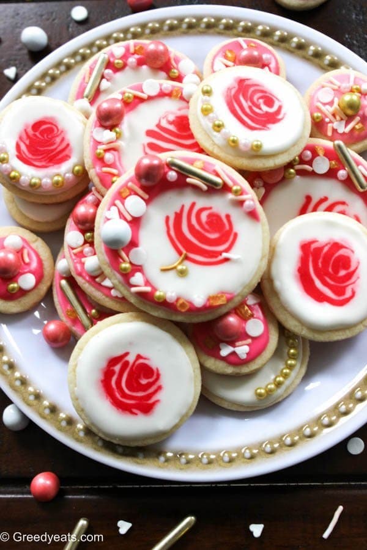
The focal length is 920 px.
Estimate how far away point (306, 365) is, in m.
0.396
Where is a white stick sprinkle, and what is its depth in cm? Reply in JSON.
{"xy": [333, 522], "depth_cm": 40.8}
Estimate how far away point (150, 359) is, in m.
0.379
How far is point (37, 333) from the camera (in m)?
0.405
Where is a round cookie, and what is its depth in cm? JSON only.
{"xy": [182, 236], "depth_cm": 37.2}
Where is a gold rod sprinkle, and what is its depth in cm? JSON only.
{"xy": [194, 172], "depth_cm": 36.7}
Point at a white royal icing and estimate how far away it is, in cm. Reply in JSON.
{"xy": [156, 358], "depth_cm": 37.9}
